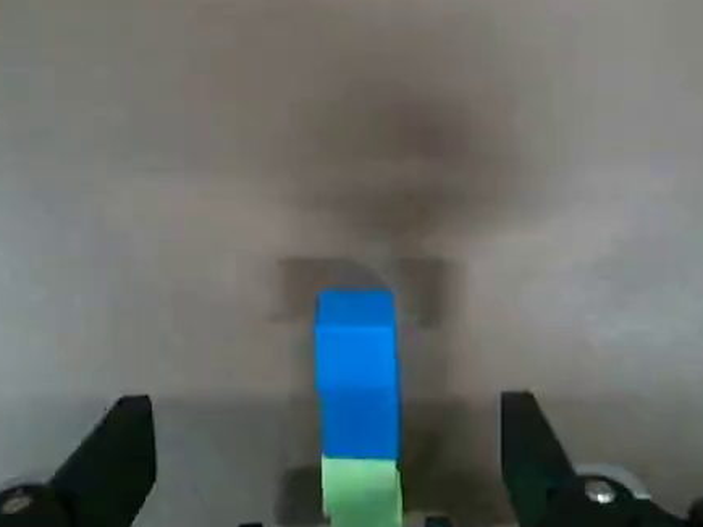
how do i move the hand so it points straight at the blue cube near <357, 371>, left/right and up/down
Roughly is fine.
Shift it 7 mm right and 16 mm up.

